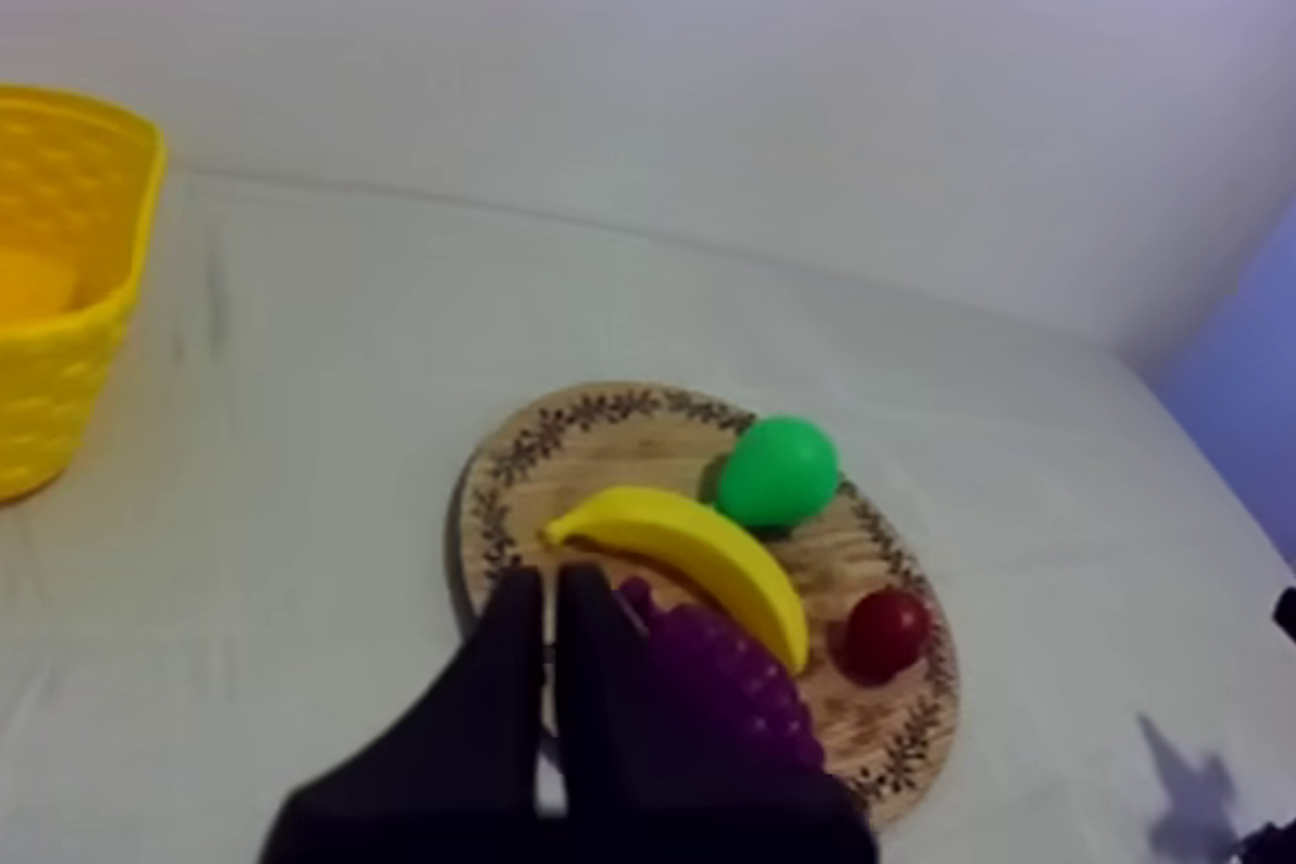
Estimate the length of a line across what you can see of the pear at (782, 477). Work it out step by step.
Real size ≈ 6.8 cm
Endpoints: (734, 447), (826, 505)
Size in pixels = √((826 - 734)² + (505 - 447)²) = 109 px
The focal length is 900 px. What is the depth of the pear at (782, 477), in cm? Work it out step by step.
Distance = focal length × real size / size in pixels = 900 × 6.8 / 109 = 56.1 cm
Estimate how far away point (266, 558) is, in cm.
42.4
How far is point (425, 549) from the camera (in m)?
0.461
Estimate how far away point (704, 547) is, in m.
0.483
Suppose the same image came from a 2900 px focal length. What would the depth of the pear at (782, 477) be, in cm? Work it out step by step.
Distance = focal length × real size / size in pixels = 2900 × 6.8 / 109 = 180.9 cm
